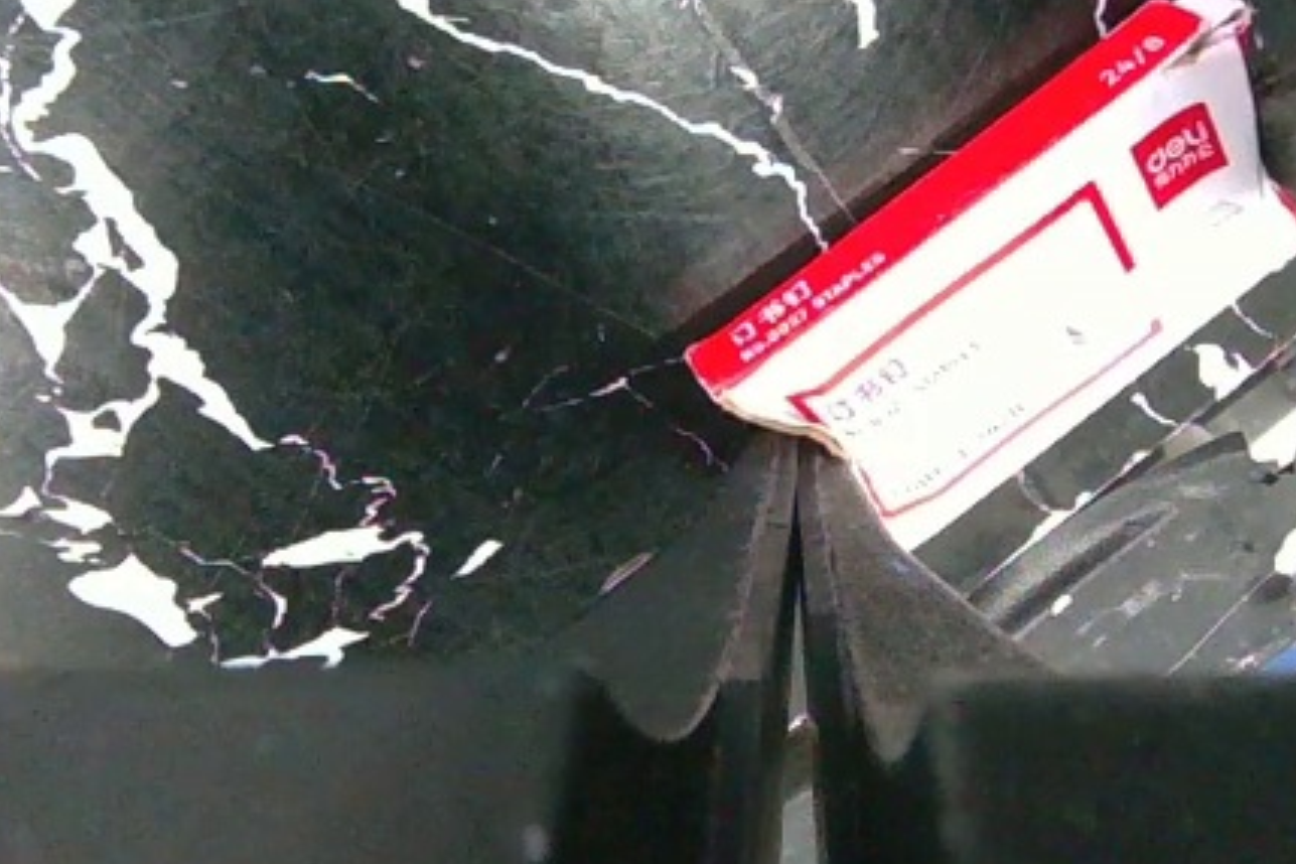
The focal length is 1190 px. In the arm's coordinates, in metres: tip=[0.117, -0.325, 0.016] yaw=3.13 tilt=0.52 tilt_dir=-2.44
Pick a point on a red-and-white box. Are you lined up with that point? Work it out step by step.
Red-and-white box: at (1110, 212)
Where the gripper would land: (783, 450)
Gap right in the picture ≈ 0.035 m
Gap up in the picture ≈ 0.034 m
Picture right, in the arm's axes = (cos(yaw), sin(yaw)) = (cos(3.13), sin(3.13)) = (-1.000, 0.012)
Picture up, in the arm's axes = (-sin(yaw), cos(yaw)) = (-0.012, -1.000)
Move = gap right × picture right + gap up × picture up = 0.035 × (-1.000, 0.012) + 0.034 × (-0.012, -1.000) = (-0.035, -0.034) m
Target = tip + move = (0.117, -0.325) + (-0.035, -0.034) = (0.082, -0.359) m
Length of the move = √((-0.035)² + (-0.034)²) = 0.049 m
Lined up (within 0.02 m)? 0.049 ≥ 0.02, so no
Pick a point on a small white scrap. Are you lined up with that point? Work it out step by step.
Small white scrap: at (862, 1)
Where the gripper would land: (783, 450)
Gap right in the picture ≈ 0.008 m
Gap up in the picture ≈ 0.058 m
Picture right, in the arm's axes = (cos(yaw), sin(yaw)) = (cos(3.13), sin(3.13)) = (-1.000, 0.012)
Picture up, in the arm's axes = (-sin(yaw), cos(yaw)) = (-0.012, -1.000)
Move = gap right × picture right + gap up × picture up = 0.008 × (-1.000, 0.012) + 0.058 × (-0.012, -1.000) = (-0.009, -0.058) m
Target = tip + move = (0.117, -0.325) + (-0.009, -0.058) = (0.108, -0.383) m
Length of the move = √((-0.009)² + (-0.058)²) = 0.059 m
Lined up (within 0.02 m)? 0.059 ≥ 0.02, so no
